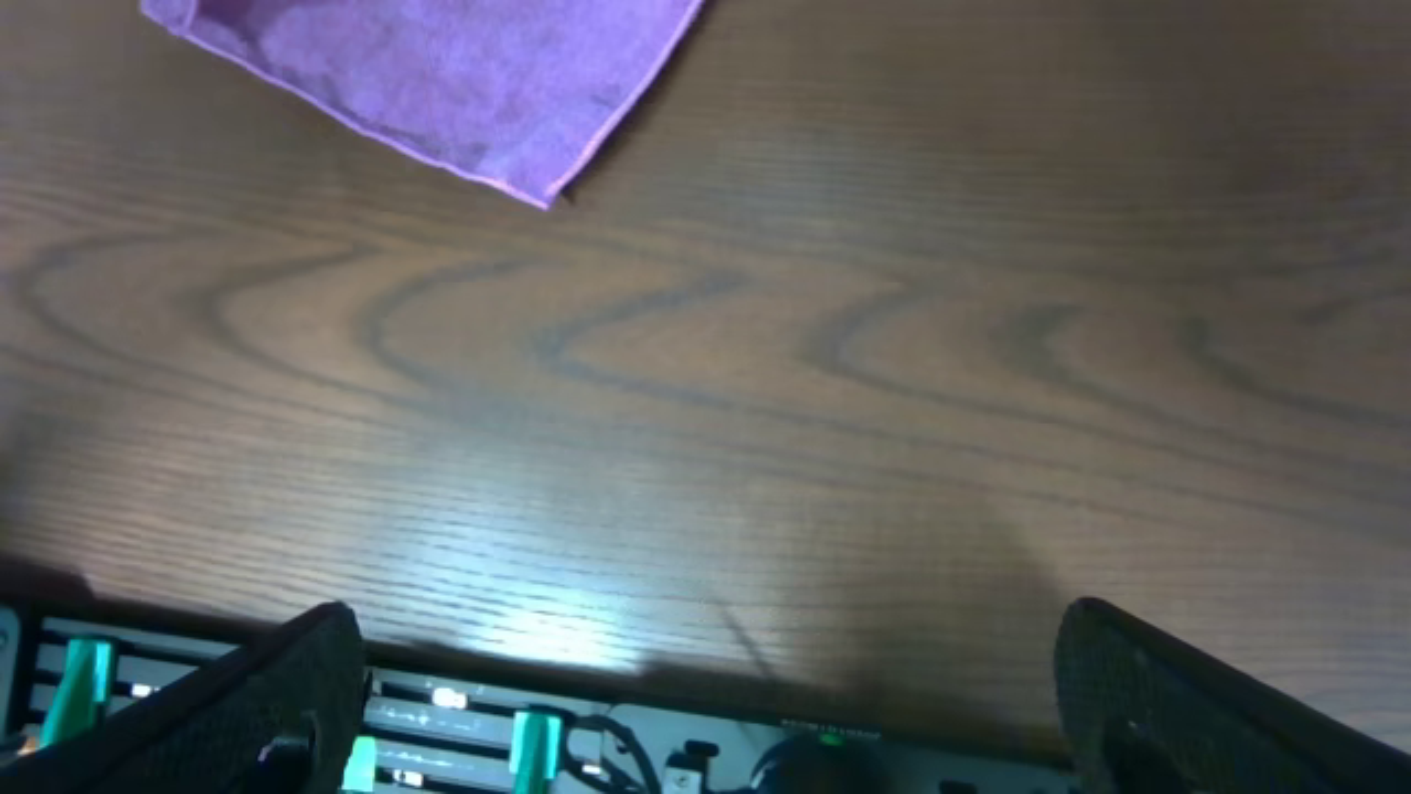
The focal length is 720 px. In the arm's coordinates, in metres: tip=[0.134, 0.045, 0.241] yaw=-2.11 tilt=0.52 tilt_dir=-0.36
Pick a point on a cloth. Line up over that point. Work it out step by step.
Cloth: at (492, 84)
Where the gripper would land: (753, 512)
Offset right in the image: about -0.136 m
Offset up in the image: about 0.219 m
Image right, in the arm's axes = (cos(yaw), sin(yaw)) = (cos(-2.11), sin(-2.11)) = (-0.513, -0.858)
Image up, in the arm's axes = (-sin(yaw), cos(yaw)) = (0.858, -0.513)
Move = offset right * image right + offset up * image up = -0.136 * (-0.513, -0.858) + 0.219 * (0.858, -0.513) = (0.258, 0.004) m
New position = tip + move = (0.134, 0.045) + (0.258, 0.004) = (0.392, 0.049) m
Length of the move = sqrt(0.258^2 + 0.004^2) = 0.258 m
Lined up before the move (within 0.02 m)? 0.258 >= 0.02, so no
